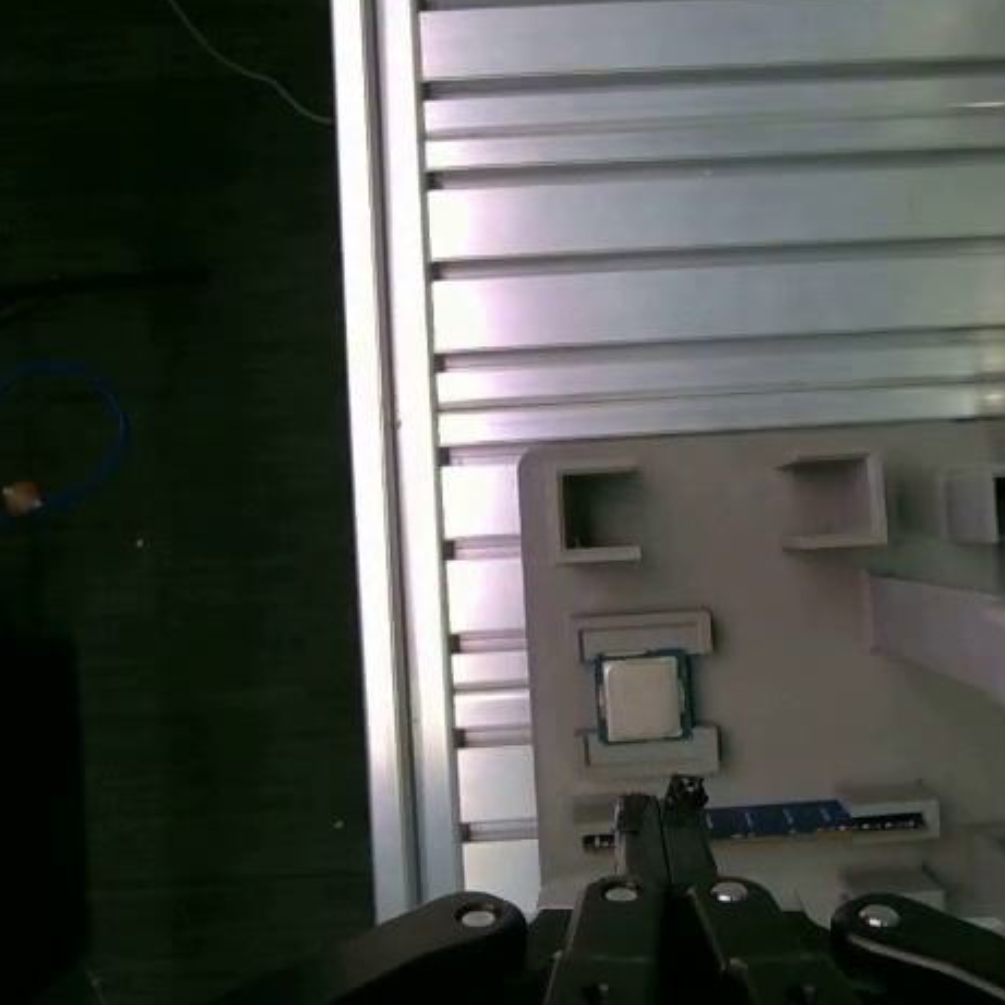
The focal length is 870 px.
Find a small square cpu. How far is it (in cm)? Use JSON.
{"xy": [644, 687], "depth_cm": 34.8}
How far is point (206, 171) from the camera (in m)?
1.225
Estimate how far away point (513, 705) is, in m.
0.368
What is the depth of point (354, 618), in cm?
120.8
